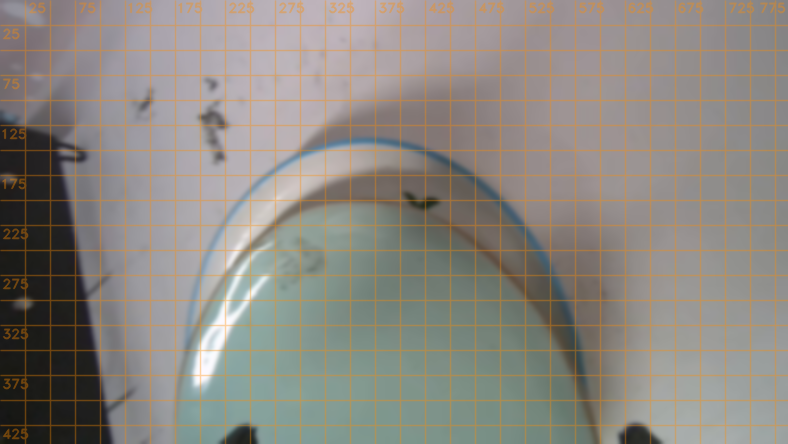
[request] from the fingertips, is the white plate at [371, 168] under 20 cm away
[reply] yes
